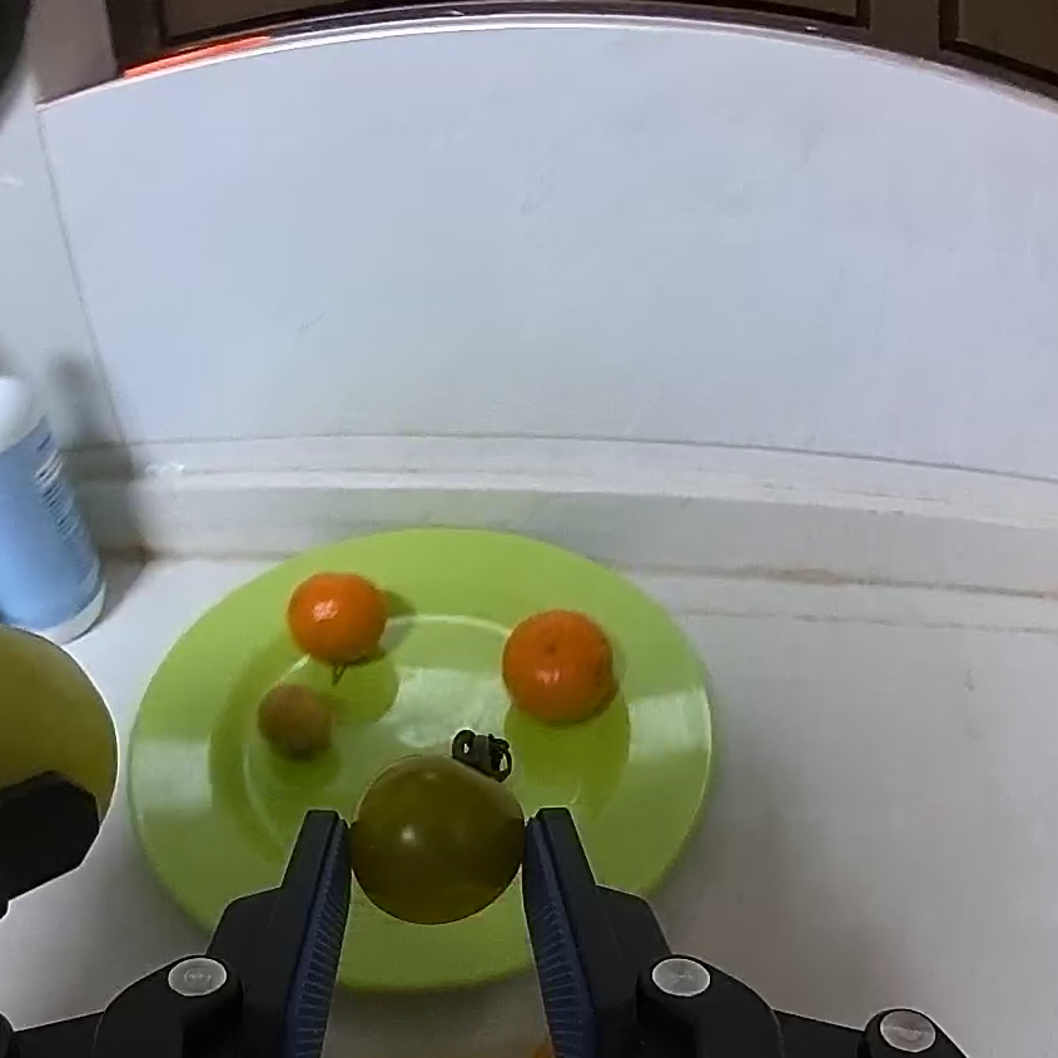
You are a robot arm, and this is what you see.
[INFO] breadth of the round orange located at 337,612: 4.1 centimetres.
